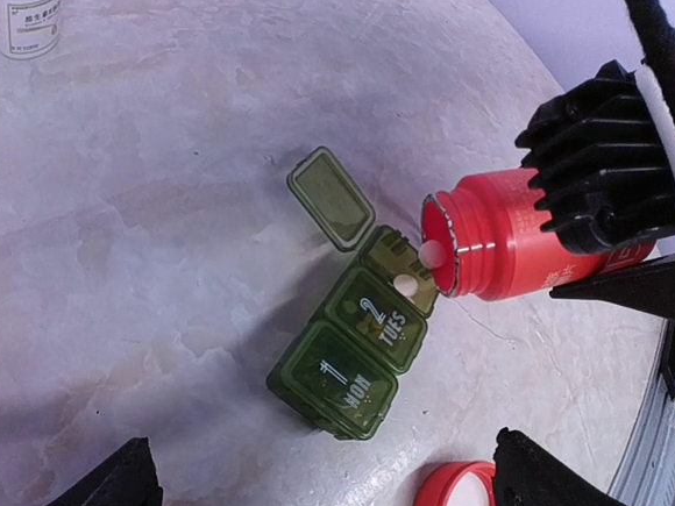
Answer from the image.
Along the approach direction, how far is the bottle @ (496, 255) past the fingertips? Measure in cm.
6 centimeters
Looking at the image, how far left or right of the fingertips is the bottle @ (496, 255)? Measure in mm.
Right by 62 millimeters
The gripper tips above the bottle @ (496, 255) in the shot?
No
